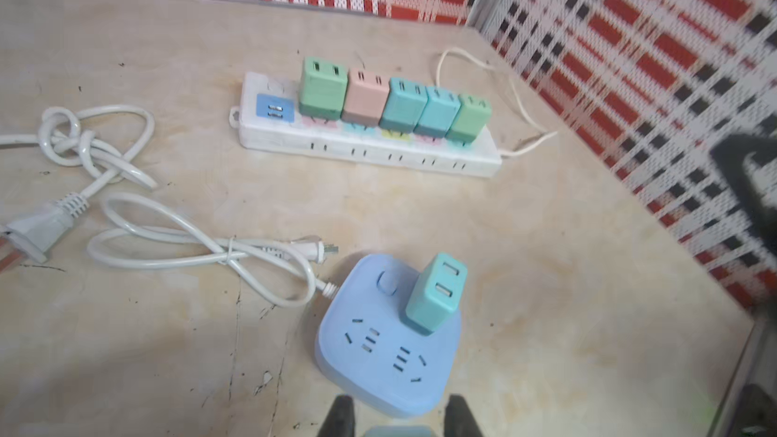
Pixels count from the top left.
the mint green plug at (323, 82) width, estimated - 4.2 cm
